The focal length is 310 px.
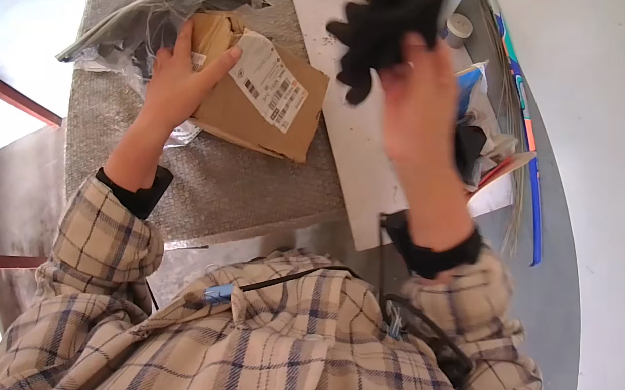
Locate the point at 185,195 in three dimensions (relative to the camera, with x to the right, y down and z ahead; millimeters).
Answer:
(-225, 4, 520)

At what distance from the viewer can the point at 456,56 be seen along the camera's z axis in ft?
1.791

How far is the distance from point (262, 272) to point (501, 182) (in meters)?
0.479

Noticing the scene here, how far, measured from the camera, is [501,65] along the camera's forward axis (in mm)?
460

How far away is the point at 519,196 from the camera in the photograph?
504mm

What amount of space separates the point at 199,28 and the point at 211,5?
5.2 centimetres

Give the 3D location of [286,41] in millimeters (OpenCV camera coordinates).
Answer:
(-52, -306, 564)

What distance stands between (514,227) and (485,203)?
0.311 ft

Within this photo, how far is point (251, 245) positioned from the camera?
4.396 feet

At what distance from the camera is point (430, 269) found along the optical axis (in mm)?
286

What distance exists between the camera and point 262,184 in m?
0.524

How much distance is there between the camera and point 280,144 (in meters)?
0.435

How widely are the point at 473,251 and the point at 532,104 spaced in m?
0.349

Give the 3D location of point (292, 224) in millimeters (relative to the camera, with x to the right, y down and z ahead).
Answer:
(-34, 51, 524)

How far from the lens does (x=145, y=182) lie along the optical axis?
0.965 feet

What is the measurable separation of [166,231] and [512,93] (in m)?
0.672

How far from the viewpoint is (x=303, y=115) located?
0.450 m
